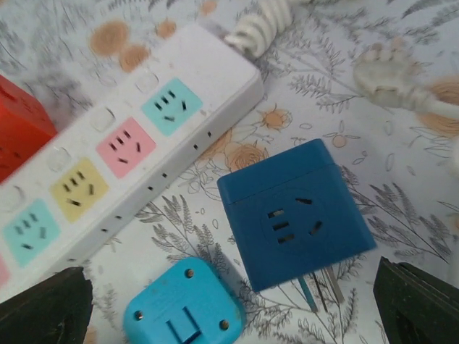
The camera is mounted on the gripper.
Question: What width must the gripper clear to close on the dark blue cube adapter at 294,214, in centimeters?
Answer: 5.7

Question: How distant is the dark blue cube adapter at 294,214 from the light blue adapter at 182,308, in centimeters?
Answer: 9.3

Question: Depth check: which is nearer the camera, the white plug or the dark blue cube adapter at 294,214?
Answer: dark blue cube adapter

